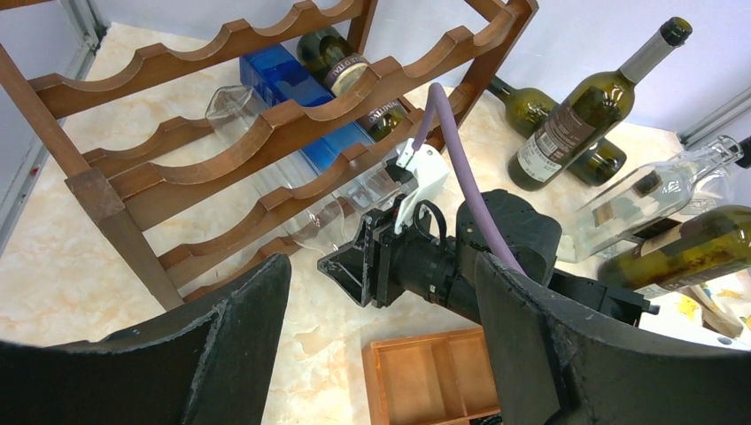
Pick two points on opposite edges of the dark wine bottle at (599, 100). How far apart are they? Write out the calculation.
Physical span ≈ 7.1 cm
Opposite edges: (583, 81), (618, 122)
Span in the image = √((618 - 583)² + (122 - 81)²) = 54 px
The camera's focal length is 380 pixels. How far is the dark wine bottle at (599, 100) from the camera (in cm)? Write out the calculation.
Depth = focal length · physical span / span in the image = 380 · 7.1 / 54 = 50.0 cm
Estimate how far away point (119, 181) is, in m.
0.196
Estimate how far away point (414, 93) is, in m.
0.676
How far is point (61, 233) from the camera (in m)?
0.418
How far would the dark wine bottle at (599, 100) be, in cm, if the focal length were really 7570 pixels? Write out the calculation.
Depth = focal length · physical span / span in the image = 7570 · 7.1 / 54 = 995.3 cm
